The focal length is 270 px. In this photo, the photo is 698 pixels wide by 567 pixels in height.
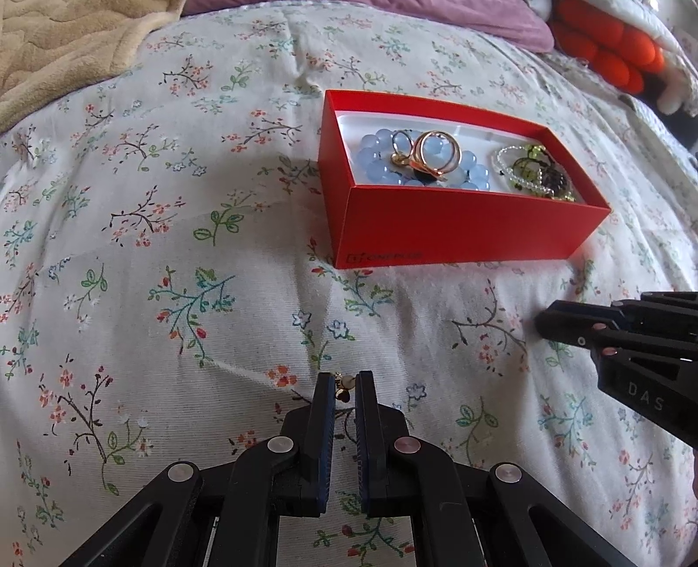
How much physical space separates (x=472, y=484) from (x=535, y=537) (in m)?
0.03

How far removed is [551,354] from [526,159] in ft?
0.44

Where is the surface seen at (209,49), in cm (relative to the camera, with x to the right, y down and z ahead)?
(-15.1, -26.4, 24.7)

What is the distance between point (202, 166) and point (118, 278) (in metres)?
0.09

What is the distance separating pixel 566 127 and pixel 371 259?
1.209 ft

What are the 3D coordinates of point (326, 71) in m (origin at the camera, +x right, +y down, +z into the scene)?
(-0.023, -0.217, 0.259)

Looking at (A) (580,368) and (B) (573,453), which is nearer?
(B) (573,453)

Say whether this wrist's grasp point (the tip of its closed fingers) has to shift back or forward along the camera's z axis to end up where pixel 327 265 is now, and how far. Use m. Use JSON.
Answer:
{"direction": "forward", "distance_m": 0.034}

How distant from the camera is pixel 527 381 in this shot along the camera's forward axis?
0.15 m

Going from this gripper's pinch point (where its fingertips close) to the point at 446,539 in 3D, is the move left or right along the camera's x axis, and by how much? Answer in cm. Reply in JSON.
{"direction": "right", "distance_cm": 1.9}

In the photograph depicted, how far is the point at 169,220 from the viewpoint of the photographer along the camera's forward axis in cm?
16.1

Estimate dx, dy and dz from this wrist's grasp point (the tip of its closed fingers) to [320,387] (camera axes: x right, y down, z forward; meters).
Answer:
(-0.010, -0.003, -0.025)

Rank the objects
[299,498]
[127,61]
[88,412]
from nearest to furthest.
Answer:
[299,498] → [88,412] → [127,61]

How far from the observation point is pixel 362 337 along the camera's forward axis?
0.15 metres

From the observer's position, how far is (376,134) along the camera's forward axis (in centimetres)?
16.7

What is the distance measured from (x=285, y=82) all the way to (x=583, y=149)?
0.36 m

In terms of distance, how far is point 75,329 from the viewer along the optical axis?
0.13 meters

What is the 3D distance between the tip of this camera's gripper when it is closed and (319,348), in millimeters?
19

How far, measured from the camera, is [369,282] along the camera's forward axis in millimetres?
165

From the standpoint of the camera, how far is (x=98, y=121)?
0.733ft

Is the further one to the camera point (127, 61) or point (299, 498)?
point (127, 61)

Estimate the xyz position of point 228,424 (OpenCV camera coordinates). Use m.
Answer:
(-0.050, 0.054, 0.117)

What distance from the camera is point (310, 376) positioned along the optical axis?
0.437 feet

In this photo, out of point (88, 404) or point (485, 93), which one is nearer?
point (88, 404)

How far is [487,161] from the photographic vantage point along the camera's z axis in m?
0.18

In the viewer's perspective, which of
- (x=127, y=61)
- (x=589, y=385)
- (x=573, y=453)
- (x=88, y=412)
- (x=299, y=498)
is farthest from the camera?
(x=127, y=61)

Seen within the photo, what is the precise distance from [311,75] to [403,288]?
0.24 meters
